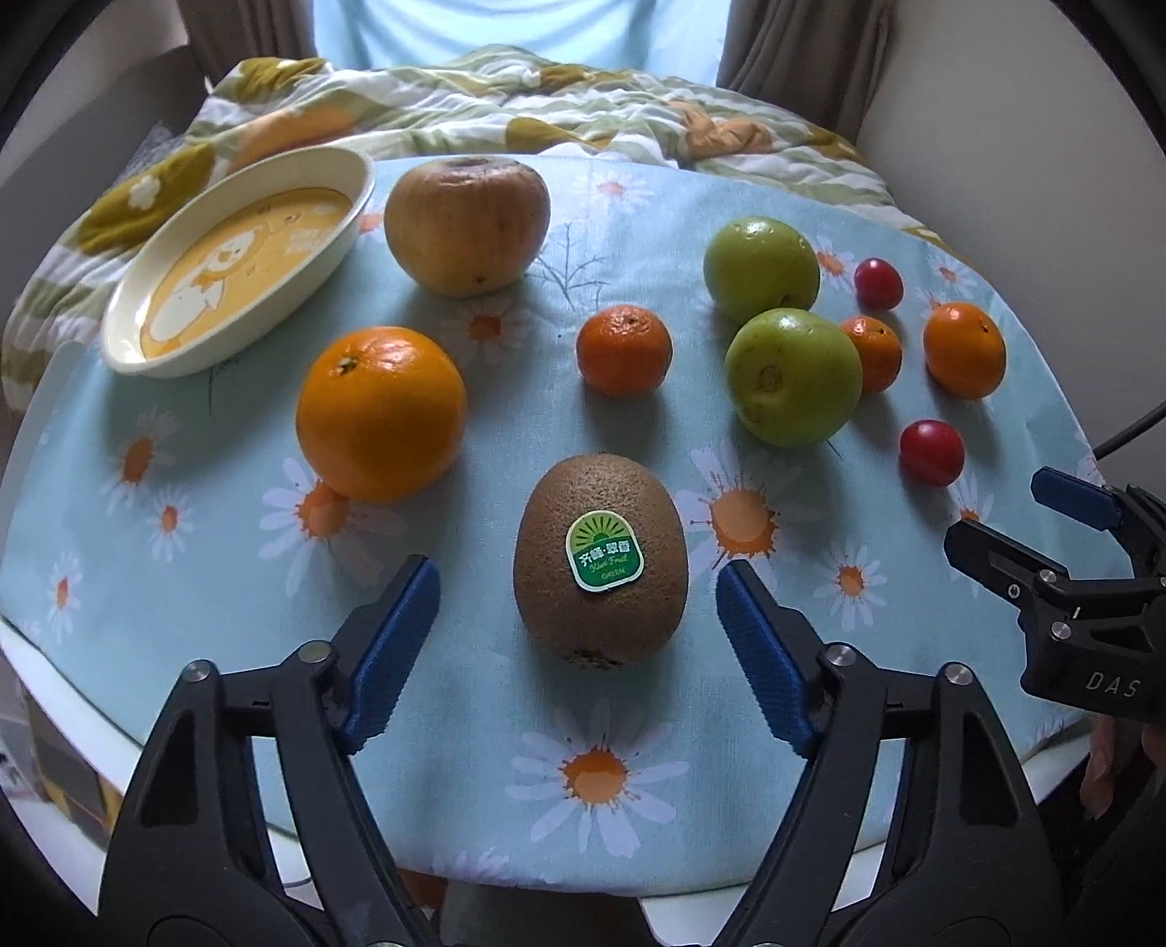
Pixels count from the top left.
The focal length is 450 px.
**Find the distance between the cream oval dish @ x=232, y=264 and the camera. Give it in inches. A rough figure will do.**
I'd say 8 inches.

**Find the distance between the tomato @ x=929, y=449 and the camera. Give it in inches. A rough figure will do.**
I'd say 6 inches.

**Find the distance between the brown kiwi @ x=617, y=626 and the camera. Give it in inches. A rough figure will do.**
I'd say 4 inches.

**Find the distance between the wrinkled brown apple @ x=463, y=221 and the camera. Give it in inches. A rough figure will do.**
I'd say 6 inches.

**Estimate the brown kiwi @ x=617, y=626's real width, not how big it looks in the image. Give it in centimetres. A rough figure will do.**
Close to 5 centimetres.

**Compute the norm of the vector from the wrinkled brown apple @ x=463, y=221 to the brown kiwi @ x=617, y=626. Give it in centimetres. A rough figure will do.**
I get 15 centimetres.

